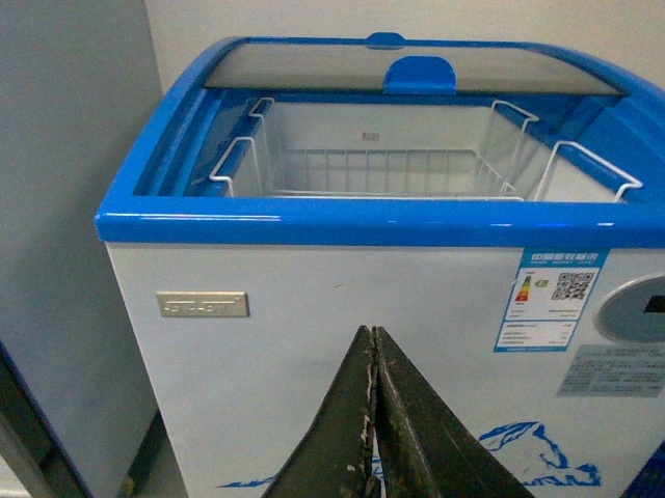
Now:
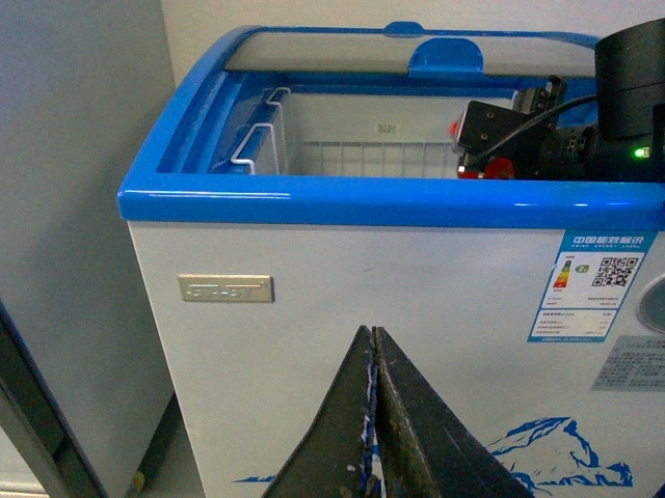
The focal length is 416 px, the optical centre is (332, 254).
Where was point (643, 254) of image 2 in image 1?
[598, 269]
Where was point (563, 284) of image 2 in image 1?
[524, 298]
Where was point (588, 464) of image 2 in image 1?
[558, 465]
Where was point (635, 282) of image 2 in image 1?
[592, 295]
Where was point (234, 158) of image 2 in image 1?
[212, 175]
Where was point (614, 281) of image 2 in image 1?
[572, 295]
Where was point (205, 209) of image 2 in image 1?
[180, 230]
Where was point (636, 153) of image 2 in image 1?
moved
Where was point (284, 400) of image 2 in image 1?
[263, 410]
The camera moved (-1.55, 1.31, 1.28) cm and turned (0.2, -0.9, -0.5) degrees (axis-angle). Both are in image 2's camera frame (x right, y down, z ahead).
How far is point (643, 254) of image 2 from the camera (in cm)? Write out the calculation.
Same point in image 1: (598, 269)
Lens distortion: small
With the camera's turn undone = (598, 269) rotated by (-0.2, 0.9, 0.5) degrees = (607, 273)
Disparity in x = 607 - 643 = -36 px
Pixels from centre = 607 - 332 = 275 px
Depth = (focal length * move right - pixels from centre * move ahead) / disparity = (416 * (-1.55) - 275 * 1.28) / (-36) = (-644.8 - 352) / (-36) = -996.8 / (-36) = 27.7 cm
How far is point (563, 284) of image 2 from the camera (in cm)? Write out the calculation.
Same point in image 1: (524, 298)
Lens distortion: small
With the camera's turn undone = (524, 298) rotated by (-0.2, 0.9, 0.5) degrees = (532, 302)
Disparity in x = 532 - 563 = -31 px
Pixels from centre = 532 - 332 = 200 px
Depth = (focal length * move right - pixels from centre * move ahead) / disparity = (416 * (-1.55) - 200 * 1.28) / (-31) = (-644.8 - 256) / (-31) = -900.8 / (-31) = 29.1 cm
